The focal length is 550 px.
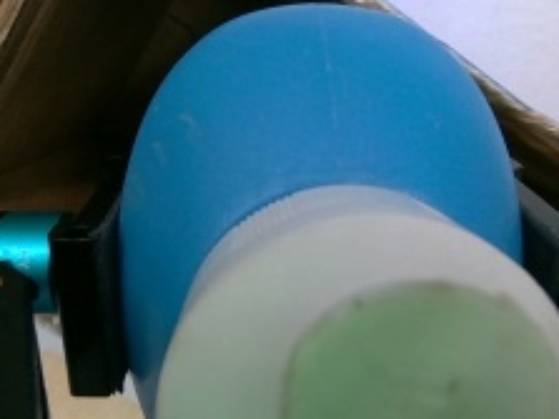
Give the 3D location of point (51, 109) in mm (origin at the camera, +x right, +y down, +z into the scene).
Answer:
(-73, -32, 169)

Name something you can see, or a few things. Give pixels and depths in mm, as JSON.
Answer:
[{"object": "blue bottle", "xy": [312, 174], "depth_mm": 75}]

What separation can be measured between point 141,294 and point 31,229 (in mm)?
20

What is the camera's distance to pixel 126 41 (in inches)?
8.41

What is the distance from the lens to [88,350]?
8.3 centimetres

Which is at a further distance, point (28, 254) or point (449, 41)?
point (449, 41)

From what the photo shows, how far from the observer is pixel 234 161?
77mm

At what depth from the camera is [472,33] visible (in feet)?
0.872

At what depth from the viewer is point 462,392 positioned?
0.187 feet

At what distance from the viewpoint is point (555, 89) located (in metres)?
0.272

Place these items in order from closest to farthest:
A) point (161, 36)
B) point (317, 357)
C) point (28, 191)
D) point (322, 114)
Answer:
point (317, 357), point (322, 114), point (28, 191), point (161, 36)

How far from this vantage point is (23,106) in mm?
145

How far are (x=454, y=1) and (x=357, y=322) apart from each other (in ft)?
0.815

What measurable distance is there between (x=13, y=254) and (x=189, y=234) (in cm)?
2.8

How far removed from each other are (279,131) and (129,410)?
284 mm

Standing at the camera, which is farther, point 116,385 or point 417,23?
point 417,23

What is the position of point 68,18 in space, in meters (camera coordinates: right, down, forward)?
(-0.057, -0.051, 0.140)

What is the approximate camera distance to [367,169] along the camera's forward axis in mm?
76
